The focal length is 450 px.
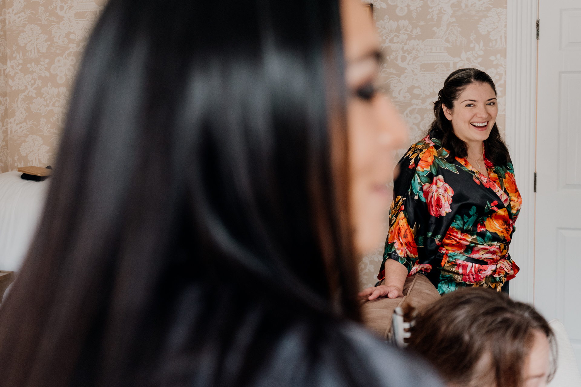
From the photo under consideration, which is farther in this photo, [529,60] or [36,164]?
[36,164]

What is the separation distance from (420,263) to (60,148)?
61.8 inches

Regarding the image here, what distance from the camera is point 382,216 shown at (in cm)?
41

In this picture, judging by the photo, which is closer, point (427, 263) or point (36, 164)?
point (427, 263)

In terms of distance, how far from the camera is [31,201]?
2.46 meters

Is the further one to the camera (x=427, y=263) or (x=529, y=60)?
(x=529, y=60)

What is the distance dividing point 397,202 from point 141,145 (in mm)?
1547

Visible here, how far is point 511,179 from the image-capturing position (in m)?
1.85

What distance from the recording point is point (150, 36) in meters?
0.29

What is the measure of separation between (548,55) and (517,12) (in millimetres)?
290

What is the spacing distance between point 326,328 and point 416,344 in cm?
76

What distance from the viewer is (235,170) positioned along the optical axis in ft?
0.90

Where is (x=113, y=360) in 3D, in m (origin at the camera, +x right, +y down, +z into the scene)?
(-0.10, 0.10, 0.27)

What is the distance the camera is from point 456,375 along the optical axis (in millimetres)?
880

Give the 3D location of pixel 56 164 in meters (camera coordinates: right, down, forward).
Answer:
(-0.16, -0.02, 0.32)

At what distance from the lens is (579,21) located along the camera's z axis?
2443mm

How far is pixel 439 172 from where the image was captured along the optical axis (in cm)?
174

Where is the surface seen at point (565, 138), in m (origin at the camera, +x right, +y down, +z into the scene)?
(1.51, -0.30, 2.48)

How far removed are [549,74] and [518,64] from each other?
0.18m

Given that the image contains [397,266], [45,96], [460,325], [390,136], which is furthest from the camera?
[45,96]

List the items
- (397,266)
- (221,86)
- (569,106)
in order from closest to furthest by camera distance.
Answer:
(221,86) → (397,266) → (569,106)

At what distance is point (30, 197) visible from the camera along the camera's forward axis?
8.11 ft

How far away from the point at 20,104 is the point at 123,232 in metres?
3.35
